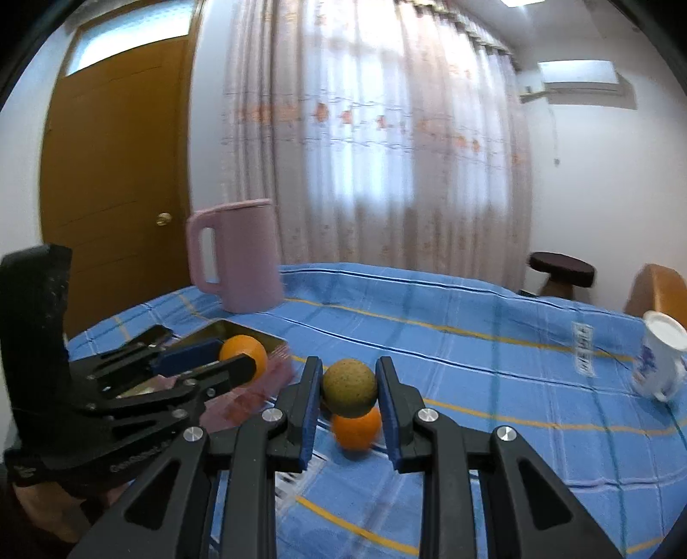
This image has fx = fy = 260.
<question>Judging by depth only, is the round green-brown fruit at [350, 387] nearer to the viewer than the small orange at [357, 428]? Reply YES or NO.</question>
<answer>YES</answer>
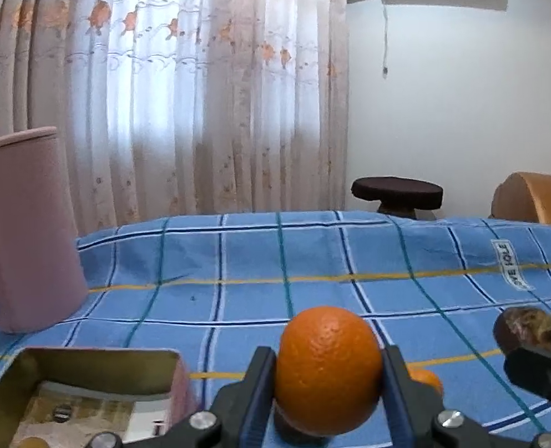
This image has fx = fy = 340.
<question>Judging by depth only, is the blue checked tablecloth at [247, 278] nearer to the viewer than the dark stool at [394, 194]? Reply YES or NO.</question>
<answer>YES</answer>
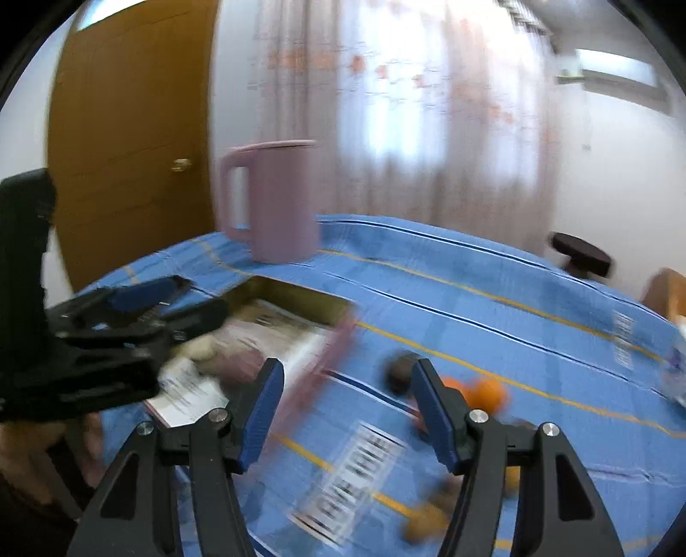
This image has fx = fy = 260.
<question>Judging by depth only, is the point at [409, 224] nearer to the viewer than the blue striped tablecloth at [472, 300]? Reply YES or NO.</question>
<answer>NO</answer>
